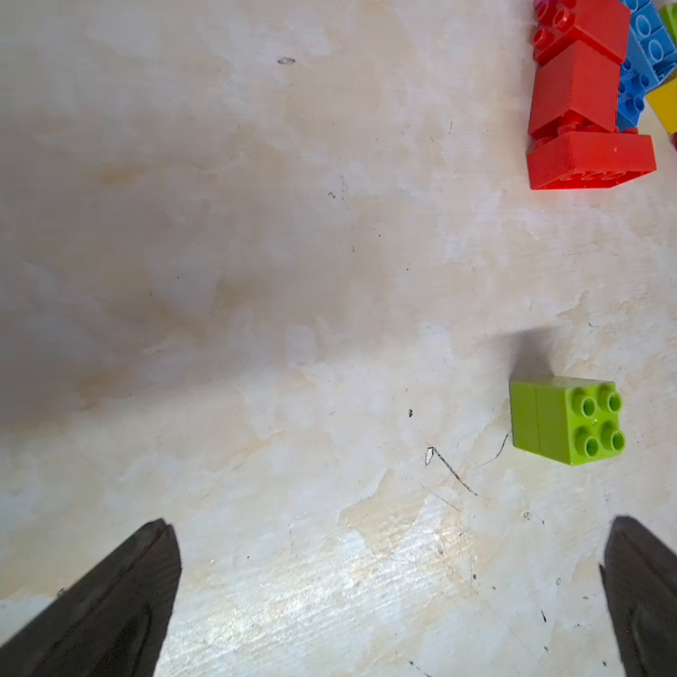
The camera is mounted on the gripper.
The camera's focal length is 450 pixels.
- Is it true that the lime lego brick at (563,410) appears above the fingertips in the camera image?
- Yes.
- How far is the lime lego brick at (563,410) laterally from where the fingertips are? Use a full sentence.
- The lateral move that lines the hand up with the lime lego brick at (563,410) is 8 cm right.
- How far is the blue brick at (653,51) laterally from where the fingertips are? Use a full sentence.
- The lateral move that lines the hand up with the blue brick at (653,51) is 17 cm right.
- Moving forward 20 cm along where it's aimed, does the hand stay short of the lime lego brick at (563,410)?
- no
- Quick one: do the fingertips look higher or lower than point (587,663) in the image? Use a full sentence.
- The fingertips are higher in the image.
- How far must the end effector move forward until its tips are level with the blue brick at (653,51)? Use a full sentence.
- Depth-wise, along the approach, the blue brick at (653,51) lies in front of the fingers by 25 cm.
